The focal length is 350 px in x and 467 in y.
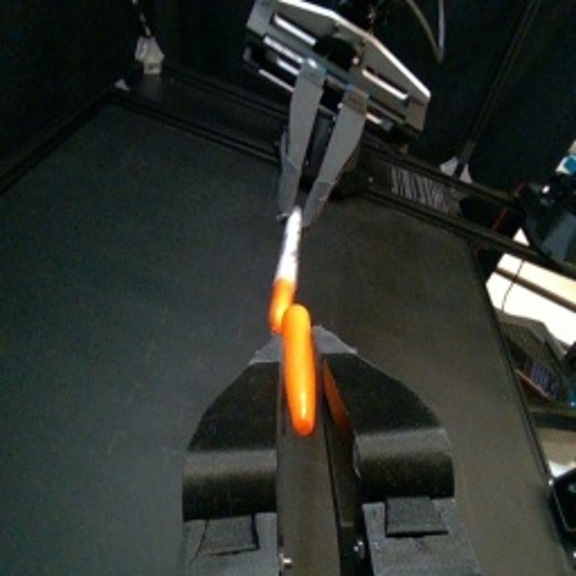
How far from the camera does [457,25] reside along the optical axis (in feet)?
2.242

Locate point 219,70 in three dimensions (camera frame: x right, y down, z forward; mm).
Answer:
(-154, -378, 798)

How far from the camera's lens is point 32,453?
0.934 feet

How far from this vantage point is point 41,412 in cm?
30.4

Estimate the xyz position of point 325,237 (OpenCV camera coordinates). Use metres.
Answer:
(0.061, -0.066, 0.565)

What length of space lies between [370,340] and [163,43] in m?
0.669

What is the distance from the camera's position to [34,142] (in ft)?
1.646

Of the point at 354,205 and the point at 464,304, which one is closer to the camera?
the point at 464,304

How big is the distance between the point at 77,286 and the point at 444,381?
0.449 meters

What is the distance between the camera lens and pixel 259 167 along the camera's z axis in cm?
63.8

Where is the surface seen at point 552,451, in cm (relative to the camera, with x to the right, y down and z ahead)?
(53.9, 24.2, 70.7)

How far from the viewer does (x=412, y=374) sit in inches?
17.43

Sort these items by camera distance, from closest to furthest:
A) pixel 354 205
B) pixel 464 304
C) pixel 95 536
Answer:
pixel 95 536 < pixel 464 304 < pixel 354 205

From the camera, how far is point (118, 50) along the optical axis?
670 mm

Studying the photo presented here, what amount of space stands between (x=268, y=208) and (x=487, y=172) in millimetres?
563

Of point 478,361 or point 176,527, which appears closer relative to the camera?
point 176,527

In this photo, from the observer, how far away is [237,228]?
0.522 metres

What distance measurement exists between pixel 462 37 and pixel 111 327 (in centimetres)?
74.3

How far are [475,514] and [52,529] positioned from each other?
15.01 inches

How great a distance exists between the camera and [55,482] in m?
0.277

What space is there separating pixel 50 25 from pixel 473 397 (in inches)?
27.80

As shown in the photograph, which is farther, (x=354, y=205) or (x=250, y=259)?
(x=354, y=205)

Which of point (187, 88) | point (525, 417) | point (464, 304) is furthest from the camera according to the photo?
point (187, 88)
